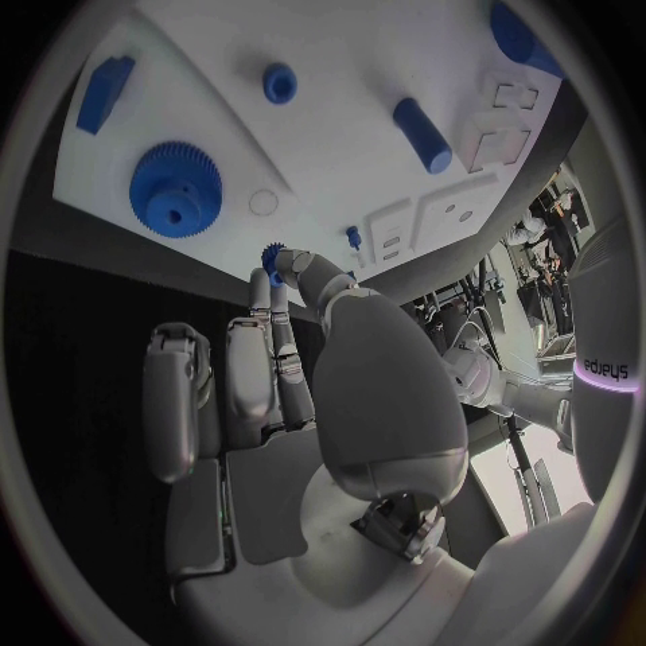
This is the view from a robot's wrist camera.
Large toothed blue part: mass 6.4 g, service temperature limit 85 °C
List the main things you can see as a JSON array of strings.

["robot hand", "white work surface", "large blue gear", "small blue gear", "blue cylindrical peg", "blue ring-shaped part", "blue block", "robot arm", "cables"]

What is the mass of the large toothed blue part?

6.4 g

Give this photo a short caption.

Robot hand holding a small blue gear

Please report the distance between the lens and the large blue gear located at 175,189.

0.069 m

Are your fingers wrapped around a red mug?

No, there's no red mug.

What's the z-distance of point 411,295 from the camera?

0.601 m

